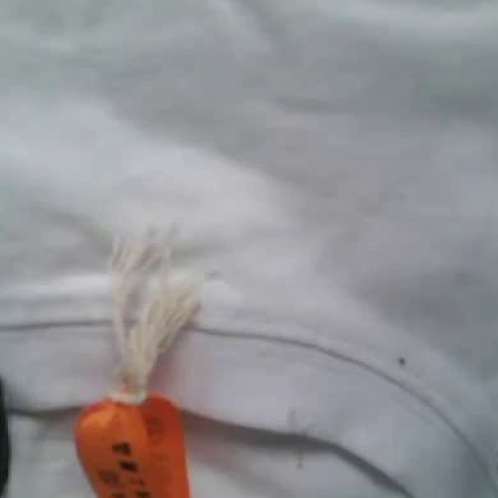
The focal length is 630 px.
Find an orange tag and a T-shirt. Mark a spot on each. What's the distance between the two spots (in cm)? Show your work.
Orange tag: pixel (131, 444), depth: about 10.8 cm
T-shirt: pixel (402, 171), depth: about 11.9 cm
Difference across the image: about 6.8 cm
Depth difference = 11.9 - 10.8 = 1.1 cm
Total distance = sqrt(difference across the image^2 + depth difference^2) = sqrt(6.8^2 + 1.1^2) = 6.9 cm
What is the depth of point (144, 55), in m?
0.106
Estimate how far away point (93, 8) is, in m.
0.102
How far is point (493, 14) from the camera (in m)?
0.111
